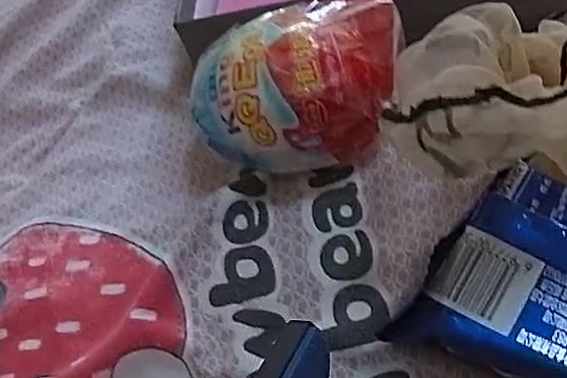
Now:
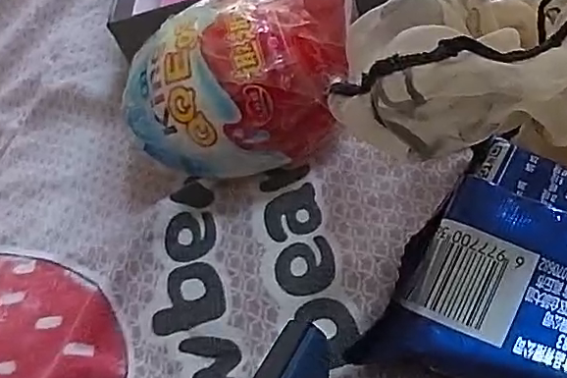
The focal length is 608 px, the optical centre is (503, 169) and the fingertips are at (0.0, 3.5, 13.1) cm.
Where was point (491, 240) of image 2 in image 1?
[506, 248]
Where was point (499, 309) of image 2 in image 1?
[508, 305]
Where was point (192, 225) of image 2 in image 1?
[247, 212]
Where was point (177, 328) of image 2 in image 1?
[231, 301]
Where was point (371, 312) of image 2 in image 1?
[401, 299]
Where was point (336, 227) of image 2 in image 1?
[375, 223]
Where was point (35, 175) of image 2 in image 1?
[98, 154]
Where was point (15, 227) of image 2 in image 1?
[80, 201]
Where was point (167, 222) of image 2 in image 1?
[225, 208]
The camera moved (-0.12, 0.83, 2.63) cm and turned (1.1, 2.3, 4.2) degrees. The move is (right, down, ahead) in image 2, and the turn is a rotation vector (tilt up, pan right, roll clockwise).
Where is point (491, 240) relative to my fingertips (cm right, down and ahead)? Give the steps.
Match in image 1: (506, 248)
Lens distortion: small
With the camera's turn undone = (506, 248) rotated by (-1.1, -2.3, -4.2) degrees = (488, 260)
Shift in y = 260 − 240 = 20 px
Pixels from centre = 260 − 169 = 91 px
Depth = (focal length × move down − pixels from centre × move ahead) / shift = (608 × 0.83 − 91 × 2.63) / 20 = (504.64 − 239.33) / 20 = 265.31 / 20 = 13.3 cm
Right of the camera = (x − centre x) × depth / focal length = (491 − 503) × 13.3 / 608 = -0.3 cm
Down from the camera = (y − centre y) × depth / focal length = (240 − 169) × 13.3 / 608 = 1.6 cm
From the fingertips = (right, down, depth) − fingertips = (-0.3, 1.6, 13.3) − (0.0, 3.5, 13.1) = (-0.3, -1.9, 0.2) cm
Between the fingers? maybe
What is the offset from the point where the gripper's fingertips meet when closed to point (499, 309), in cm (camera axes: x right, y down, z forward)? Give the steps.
Match in image 1: (508, 305)
Lens distortion: small
With the camera's turn undone = (508, 305) rotated by (-1.1, -2.3, -4.2) degrees = (494, 317)
Shift in y = 317 − 309 = 8 px, too small to triangulate
Depth ≈ 13.0 cm
Right of the camera = (x − centre x) × depth / focal length = (499 − 503) × 13.0 / 608 = -0.1 cm
Down from the camera = (y − centre y) × depth / focal length = (309 − 169) × 13.0 / 608 = 3.0 cm
From the fingertips = (right, down, depth) − fingertips = (-0.1, 3.0, 13.0) − (0.0, 3.5, 13.1) = (-0.1, -0.5, -0.1) cm
Between the fingers? yes
